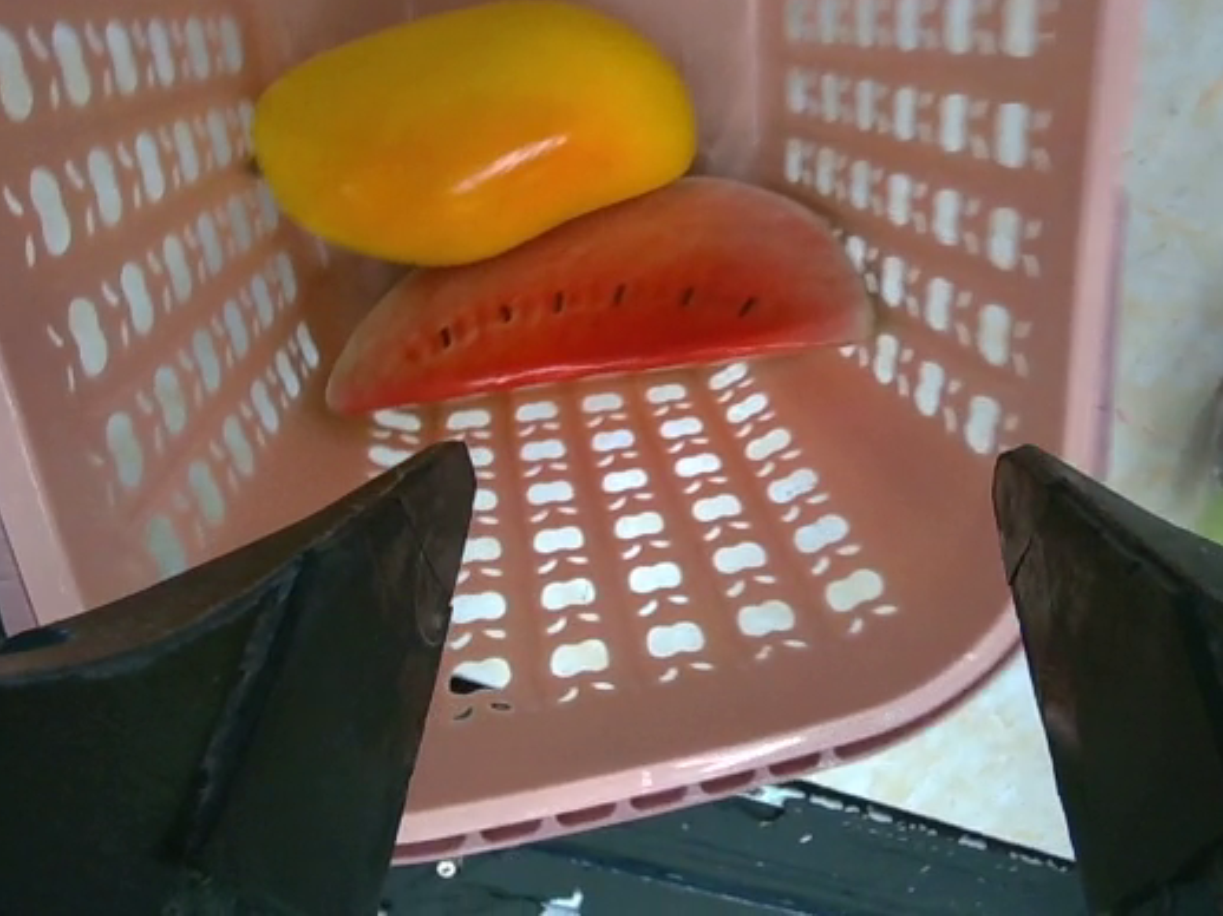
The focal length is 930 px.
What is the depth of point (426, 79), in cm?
24.4
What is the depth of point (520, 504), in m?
0.25
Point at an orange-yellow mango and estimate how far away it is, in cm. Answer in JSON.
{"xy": [471, 131], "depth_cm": 24.8}
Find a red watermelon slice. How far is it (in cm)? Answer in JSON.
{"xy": [600, 291], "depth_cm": 25.8}
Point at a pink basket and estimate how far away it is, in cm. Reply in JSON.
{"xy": [978, 256], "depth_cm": 21.2}
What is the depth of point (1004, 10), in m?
0.19
